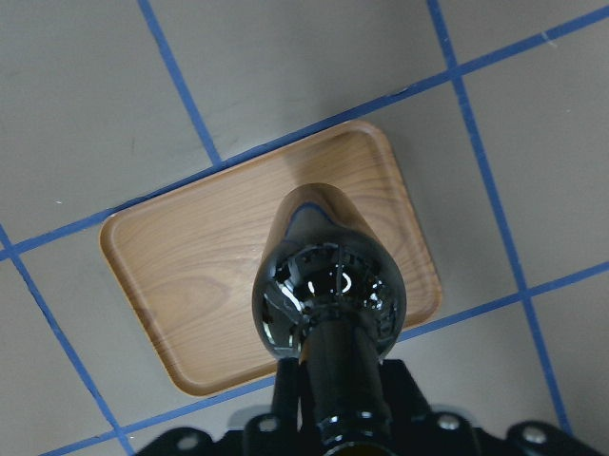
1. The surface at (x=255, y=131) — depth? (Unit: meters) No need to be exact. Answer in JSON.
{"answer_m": 0.43}
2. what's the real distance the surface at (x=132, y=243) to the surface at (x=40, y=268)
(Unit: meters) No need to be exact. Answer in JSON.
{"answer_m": 0.11}
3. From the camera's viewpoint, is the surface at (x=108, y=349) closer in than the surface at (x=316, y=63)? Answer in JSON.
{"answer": false}
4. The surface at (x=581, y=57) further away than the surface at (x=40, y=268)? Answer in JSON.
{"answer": false}
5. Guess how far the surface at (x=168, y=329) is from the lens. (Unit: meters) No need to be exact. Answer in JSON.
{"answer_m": 0.48}
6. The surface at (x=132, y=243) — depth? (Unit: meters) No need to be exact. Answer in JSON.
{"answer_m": 0.45}
